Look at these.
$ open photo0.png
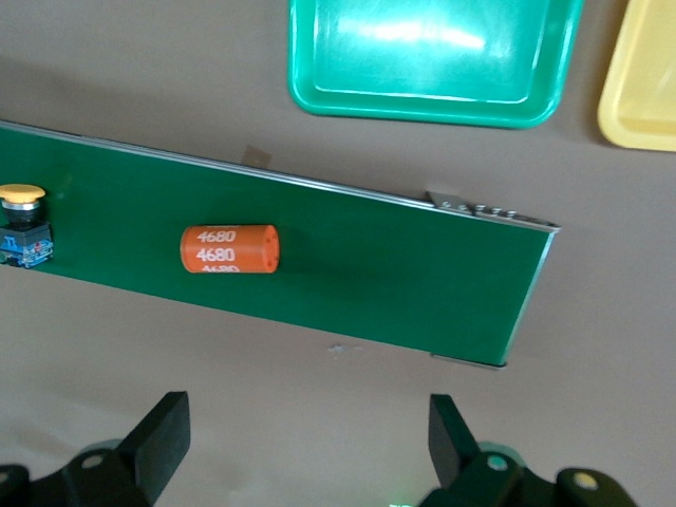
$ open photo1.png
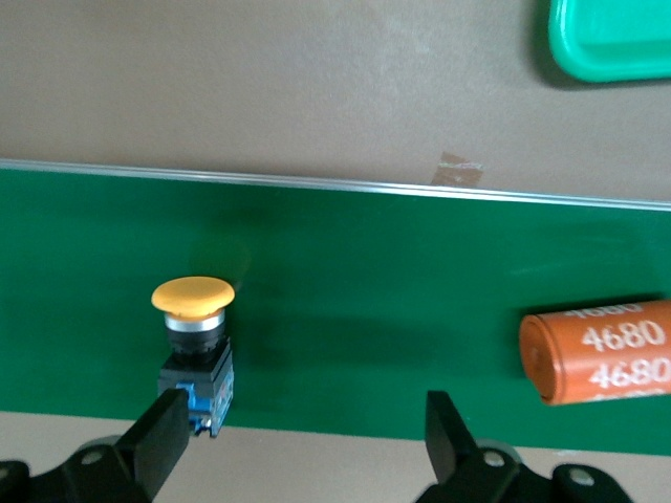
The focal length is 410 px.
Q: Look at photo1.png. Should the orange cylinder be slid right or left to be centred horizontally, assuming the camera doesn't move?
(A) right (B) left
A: (B) left
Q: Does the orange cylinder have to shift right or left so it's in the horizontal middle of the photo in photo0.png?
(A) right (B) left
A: (A) right
